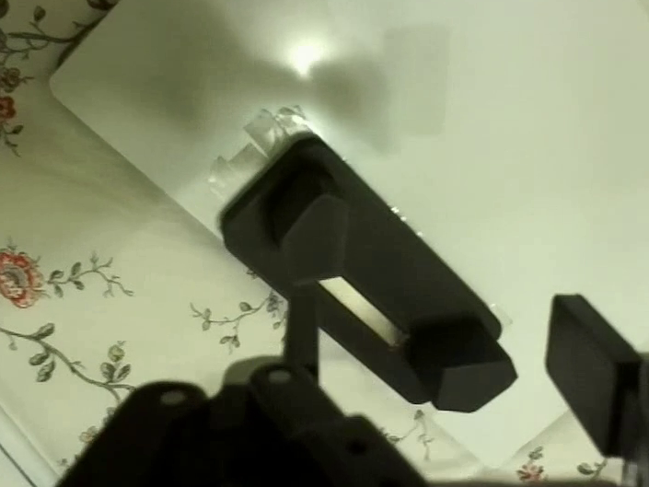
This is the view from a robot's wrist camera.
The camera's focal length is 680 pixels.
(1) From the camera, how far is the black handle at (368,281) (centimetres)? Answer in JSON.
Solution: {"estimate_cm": 31.6}
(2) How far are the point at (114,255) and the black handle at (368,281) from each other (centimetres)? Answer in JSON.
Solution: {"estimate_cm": 11.6}
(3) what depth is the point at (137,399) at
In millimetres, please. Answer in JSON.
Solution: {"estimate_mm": 115}
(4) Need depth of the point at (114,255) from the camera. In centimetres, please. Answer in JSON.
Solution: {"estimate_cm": 29.8}
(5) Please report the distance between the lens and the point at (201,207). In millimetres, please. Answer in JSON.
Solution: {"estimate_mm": 297}
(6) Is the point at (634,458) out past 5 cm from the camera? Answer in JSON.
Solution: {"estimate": true}
